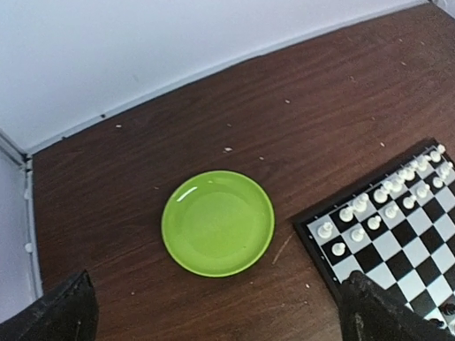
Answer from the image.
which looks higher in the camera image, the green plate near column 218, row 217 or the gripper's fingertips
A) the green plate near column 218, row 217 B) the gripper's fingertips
A
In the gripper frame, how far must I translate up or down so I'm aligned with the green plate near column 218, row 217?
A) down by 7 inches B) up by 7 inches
A
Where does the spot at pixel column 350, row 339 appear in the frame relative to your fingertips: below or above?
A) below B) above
A
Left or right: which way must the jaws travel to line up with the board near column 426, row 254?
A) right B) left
A
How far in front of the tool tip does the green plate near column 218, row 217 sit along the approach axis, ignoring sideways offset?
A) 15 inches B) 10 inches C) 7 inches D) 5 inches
B
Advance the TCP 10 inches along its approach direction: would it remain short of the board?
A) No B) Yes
A
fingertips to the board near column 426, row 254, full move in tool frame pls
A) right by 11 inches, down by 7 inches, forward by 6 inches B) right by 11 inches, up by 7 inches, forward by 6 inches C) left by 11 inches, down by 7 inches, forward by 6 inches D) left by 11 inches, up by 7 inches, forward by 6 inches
A
